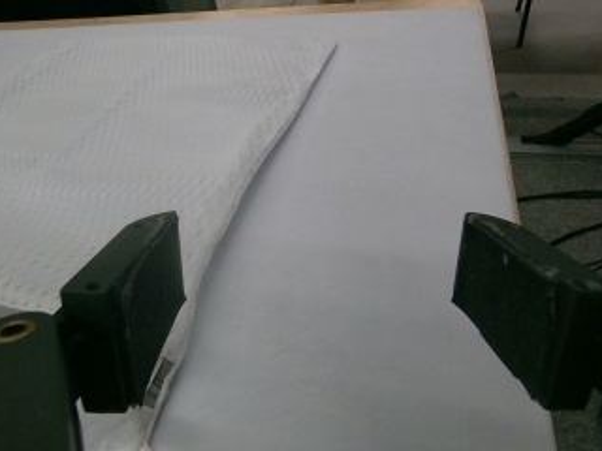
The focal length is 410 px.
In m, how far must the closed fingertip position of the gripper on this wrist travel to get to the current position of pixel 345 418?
0.06

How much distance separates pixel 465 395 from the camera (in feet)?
0.43

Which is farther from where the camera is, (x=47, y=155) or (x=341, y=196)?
(x=47, y=155)

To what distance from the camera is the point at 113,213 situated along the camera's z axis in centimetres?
22.3

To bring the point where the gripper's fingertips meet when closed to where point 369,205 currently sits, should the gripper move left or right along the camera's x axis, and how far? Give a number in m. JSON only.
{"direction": "right", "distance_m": 0.026}

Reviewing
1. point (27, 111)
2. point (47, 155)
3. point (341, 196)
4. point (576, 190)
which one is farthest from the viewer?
point (576, 190)

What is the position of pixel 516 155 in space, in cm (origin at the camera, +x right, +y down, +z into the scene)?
(63.4, -20.8, 120.7)

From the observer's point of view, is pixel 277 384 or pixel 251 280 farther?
pixel 251 280

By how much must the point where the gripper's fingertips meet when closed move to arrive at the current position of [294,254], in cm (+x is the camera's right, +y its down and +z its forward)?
(-1.1, 0.7, 7.2)

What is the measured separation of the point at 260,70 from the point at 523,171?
1.06 m

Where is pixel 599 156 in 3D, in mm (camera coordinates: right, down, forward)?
(838, -193, 1150)

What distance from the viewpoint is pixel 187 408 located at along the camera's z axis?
141 mm

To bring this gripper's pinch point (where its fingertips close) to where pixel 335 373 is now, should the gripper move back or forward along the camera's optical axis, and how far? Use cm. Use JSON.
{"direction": "forward", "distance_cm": 3.1}

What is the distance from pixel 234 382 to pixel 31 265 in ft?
0.43

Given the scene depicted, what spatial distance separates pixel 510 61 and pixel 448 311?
1.64 m

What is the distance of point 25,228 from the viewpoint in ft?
0.74

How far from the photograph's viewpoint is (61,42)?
448mm

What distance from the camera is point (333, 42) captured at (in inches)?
13.13

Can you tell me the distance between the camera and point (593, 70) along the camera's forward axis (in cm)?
137.1

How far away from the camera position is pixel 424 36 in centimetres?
32.3

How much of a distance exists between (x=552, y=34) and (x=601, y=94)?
449 mm

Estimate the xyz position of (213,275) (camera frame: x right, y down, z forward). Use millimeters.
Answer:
(-39, 22, 182)

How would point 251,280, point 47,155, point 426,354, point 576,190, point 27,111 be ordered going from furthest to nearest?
point 576,190, point 27,111, point 47,155, point 251,280, point 426,354

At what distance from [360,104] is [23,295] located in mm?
217

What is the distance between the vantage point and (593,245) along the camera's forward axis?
957 mm

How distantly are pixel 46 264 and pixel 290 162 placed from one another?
137 millimetres

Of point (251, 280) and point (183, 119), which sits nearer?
point (251, 280)
